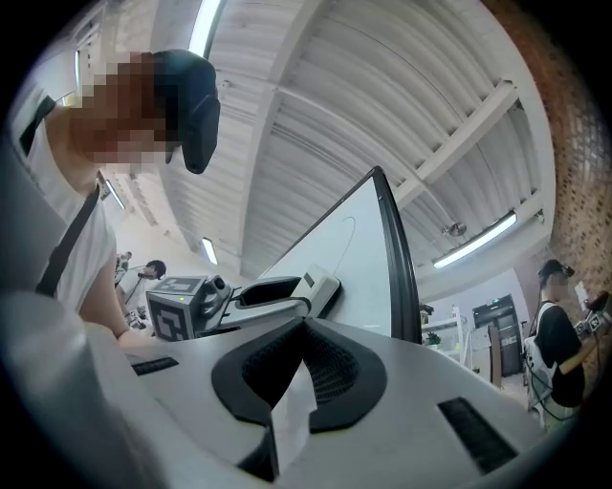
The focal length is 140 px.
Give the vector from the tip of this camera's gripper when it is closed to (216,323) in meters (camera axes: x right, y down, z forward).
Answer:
(-0.087, 0.037, 0.024)

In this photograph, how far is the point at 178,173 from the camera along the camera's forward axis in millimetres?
2016

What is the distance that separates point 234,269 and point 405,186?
4.740m

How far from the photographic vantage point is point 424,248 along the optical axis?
2.074 metres

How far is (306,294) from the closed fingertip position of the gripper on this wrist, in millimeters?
68

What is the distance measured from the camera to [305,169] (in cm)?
163.2

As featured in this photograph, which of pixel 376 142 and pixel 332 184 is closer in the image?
pixel 376 142

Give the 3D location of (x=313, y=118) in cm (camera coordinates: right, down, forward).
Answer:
(9.7, -121.9, 118.2)

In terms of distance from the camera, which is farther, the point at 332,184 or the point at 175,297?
the point at 332,184

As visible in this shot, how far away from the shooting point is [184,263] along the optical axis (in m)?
3.563

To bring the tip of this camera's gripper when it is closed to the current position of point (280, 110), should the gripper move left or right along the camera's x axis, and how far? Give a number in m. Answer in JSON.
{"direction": "left", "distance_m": 0.224}

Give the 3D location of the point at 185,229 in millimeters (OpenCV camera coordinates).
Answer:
(-3128, -302, 3183)

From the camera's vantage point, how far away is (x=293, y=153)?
1510mm

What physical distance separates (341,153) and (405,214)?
1194 millimetres

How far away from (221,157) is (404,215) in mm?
2678

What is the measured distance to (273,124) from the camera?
1.289 m

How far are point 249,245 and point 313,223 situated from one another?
1797mm

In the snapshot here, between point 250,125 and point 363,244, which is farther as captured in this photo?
point 250,125

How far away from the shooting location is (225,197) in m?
2.275

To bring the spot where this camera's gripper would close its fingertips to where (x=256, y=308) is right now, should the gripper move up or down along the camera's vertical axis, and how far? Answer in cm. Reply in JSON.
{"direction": "down", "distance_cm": 2.4}

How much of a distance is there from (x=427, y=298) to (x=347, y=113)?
359.6cm

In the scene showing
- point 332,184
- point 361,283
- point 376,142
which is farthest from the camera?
point 332,184

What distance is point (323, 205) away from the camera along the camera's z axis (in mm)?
1986

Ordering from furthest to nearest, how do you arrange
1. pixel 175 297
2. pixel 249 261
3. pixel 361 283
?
pixel 249 261 > pixel 361 283 > pixel 175 297

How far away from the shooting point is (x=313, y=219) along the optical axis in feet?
7.253

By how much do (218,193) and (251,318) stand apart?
8.815 ft

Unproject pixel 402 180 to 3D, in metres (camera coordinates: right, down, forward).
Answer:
(1.174, -0.717, 1.449)
